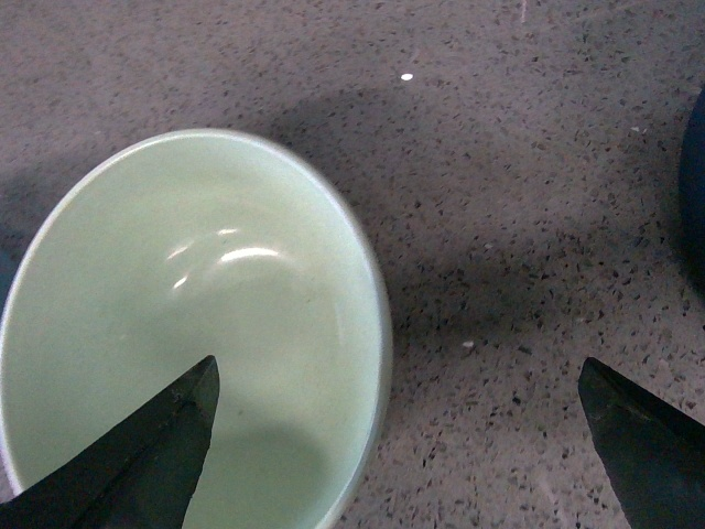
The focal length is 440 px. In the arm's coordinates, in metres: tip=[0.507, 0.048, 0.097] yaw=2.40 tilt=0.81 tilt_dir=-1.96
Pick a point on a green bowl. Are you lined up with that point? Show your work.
Green bowl: at (204, 243)
Where the gripper would land, going straight down: (389, 368)
Error right in the image ≈ -0.084 m
Error up in the image ≈ 0.047 m
Image right, in the arm's axes = (cos(yaw), sin(yaw)) = (cos(2.40), sin(2.40)) = (-0.737, 0.675)
Image up, in the arm's axes = (-sin(yaw), cos(yaw)) = (-0.675, -0.737)
Move = error right · image right + error up · image up = -0.084 · (-0.737, 0.675) + 0.047 · (-0.675, -0.737) = (0.030, -0.091) m
Goal = tip + move = (0.507, 0.048) + (0.030, -0.091) = (0.537, -0.043) m
Distance to move = √(0.030² + (-0.091)²) = 0.096 m
Lined up (within 0.02 m)? 0.096 ≥ 0.02, so no
